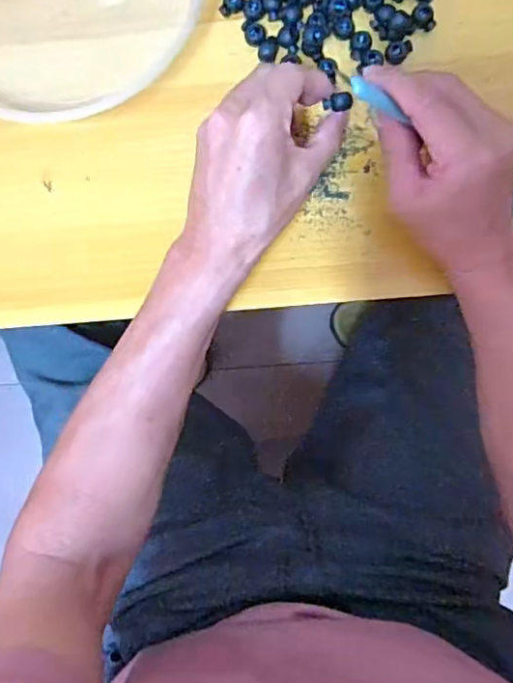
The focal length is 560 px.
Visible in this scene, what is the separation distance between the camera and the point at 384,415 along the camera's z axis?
616 mm

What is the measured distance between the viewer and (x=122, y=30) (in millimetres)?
411

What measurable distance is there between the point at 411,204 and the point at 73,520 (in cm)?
27.9

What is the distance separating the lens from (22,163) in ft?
1.327

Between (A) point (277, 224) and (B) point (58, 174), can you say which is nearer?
(A) point (277, 224)

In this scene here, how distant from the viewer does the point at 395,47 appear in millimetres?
397

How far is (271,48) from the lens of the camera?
39.4 cm

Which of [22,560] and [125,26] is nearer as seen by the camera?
[22,560]

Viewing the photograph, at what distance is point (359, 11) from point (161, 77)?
0.155 m

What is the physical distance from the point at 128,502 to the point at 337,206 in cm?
25.0

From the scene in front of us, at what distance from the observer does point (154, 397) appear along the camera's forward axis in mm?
352

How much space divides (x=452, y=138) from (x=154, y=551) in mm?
437

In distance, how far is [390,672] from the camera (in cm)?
35.4

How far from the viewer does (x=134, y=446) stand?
0.350 meters

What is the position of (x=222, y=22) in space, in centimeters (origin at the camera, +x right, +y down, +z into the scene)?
(-2.5, -23.7, 39.8)

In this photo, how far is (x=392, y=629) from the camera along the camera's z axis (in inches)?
15.96

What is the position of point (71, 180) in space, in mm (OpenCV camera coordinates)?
(-142, -123, 412)

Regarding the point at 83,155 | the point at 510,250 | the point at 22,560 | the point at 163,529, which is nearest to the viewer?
the point at 22,560

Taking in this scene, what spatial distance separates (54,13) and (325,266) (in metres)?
0.290

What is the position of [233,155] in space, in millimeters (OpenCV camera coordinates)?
(-14, -112, 328)

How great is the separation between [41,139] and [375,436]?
0.426 metres

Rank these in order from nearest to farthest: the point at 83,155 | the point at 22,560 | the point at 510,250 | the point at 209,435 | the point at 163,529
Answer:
1. the point at 22,560
2. the point at 510,250
3. the point at 83,155
4. the point at 163,529
5. the point at 209,435
